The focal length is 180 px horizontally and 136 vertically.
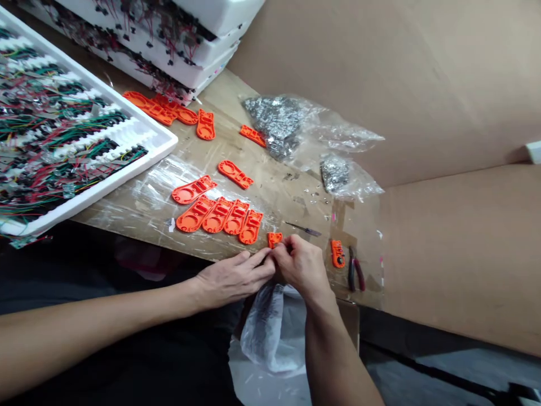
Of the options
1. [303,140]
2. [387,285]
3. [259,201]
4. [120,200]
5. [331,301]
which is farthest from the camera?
[387,285]

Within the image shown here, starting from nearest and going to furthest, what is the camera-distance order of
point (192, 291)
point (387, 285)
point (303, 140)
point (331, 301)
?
point (192, 291) < point (331, 301) < point (303, 140) < point (387, 285)

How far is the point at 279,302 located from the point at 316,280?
354mm

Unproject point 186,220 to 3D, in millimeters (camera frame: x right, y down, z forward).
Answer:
(-137, 38, 271)

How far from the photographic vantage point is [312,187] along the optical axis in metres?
0.557

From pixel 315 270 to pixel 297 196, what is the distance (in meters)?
0.253

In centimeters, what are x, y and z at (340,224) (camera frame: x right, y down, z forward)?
(20.3, 8.8, 60.6)

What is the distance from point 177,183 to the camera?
0.281m

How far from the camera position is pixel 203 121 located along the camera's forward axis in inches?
13.63

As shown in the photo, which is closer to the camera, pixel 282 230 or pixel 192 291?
pixel 192 291

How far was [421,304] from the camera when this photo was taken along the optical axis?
0.603 m

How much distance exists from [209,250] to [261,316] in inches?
17.53

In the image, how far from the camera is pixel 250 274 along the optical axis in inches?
11.75

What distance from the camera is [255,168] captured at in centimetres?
42.1

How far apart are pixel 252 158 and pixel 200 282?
35.4 cm

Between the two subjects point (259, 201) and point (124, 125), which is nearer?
point (124, 125)

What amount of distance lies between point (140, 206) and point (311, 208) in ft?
1.385

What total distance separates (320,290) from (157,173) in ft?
1.190

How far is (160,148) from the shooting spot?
0.775ft

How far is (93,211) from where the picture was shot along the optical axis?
0.630ft

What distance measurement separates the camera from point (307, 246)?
13.01 inches

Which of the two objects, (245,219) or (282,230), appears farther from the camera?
(282,230)

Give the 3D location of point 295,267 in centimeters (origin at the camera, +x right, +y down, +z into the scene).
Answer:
(3.8, 14.3, 31.1)
